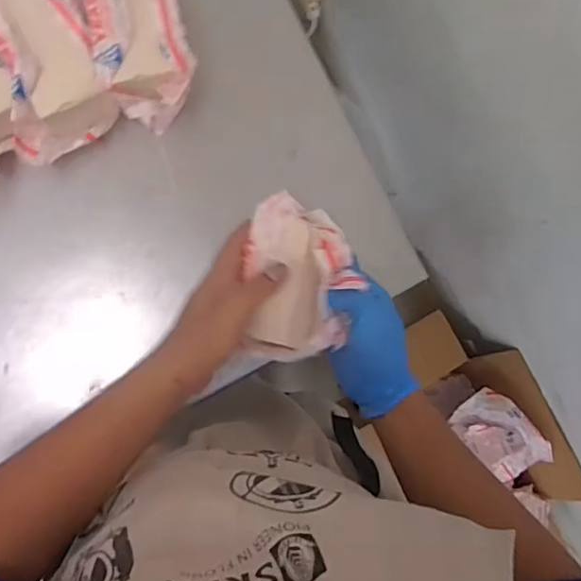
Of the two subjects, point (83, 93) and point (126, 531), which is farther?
point (83, 93)

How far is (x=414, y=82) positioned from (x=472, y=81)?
142 mm

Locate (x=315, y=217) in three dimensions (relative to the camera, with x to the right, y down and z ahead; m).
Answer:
(0.024, -0.070, 0.536)

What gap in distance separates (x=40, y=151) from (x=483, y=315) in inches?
35.45

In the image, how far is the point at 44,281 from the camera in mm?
567

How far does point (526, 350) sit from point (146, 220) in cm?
79.3

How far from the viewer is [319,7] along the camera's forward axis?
3.626 ft

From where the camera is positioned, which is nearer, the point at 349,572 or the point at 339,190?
the point at 349,572

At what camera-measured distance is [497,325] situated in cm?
110.9

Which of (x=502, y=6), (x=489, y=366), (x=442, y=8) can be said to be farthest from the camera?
(x=489, y=366)

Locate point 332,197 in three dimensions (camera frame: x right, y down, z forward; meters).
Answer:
(0.044, -0.097, 0.585)

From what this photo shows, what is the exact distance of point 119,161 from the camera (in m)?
0.575

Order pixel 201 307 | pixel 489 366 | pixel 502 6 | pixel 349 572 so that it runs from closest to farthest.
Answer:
pixel 349 572 → pixel 201 307 → pixel 502 6 → pixel 489 366

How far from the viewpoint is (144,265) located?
574 millimetres

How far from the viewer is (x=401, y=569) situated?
0.924 feet

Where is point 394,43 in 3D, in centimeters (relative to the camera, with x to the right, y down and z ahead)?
(19.6, -46.4, 104.5)

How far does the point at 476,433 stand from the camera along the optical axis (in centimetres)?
116.9

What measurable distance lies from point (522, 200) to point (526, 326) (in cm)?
25.7

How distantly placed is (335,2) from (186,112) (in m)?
0.651

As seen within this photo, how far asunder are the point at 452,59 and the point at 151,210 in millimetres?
647

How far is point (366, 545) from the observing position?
300 mm

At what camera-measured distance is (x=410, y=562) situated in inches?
11.18

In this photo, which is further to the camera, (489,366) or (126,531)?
(489,366)
